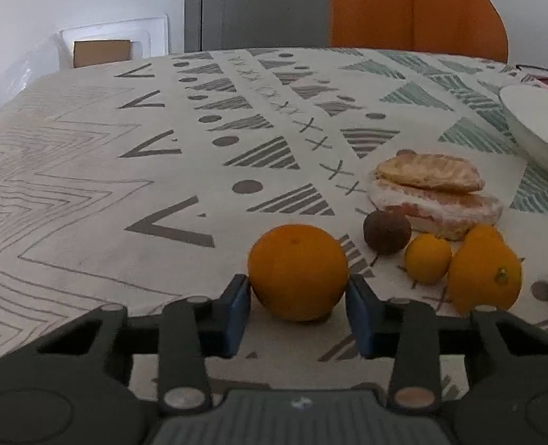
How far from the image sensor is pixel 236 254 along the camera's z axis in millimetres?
196

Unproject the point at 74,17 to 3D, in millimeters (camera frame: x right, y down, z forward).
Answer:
(-821, -795, 1275)

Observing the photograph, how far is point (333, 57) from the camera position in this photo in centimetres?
44.9

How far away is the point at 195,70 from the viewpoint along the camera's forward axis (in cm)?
38.6

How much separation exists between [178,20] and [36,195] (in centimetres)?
147.2

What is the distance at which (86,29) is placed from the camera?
1.317 metres

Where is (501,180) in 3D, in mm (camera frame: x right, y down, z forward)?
(172, -30, 261)

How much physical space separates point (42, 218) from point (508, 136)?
384 millimetres

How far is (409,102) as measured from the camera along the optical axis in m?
0.354

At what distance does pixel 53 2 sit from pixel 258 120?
58.15 inches

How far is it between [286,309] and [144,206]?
0.362ft

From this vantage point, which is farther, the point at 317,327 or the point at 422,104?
the point at 422,104

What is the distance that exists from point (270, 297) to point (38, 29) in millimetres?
1661

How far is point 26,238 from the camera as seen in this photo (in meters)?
0.191

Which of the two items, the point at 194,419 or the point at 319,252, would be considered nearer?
the point at 194,419

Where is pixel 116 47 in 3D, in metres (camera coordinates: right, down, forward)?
(-0.646, -0.685, 1.381)

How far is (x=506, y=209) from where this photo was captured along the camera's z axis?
0.235 meters

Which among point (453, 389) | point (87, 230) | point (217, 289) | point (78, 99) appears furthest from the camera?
point (78, 99)

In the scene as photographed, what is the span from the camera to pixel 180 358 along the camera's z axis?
0.076 metres

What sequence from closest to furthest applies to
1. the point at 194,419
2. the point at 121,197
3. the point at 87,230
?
the point at 194,419 → the point at 87,230 → the point at 121,197

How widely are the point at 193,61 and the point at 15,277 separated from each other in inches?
12.51

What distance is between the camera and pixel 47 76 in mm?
384
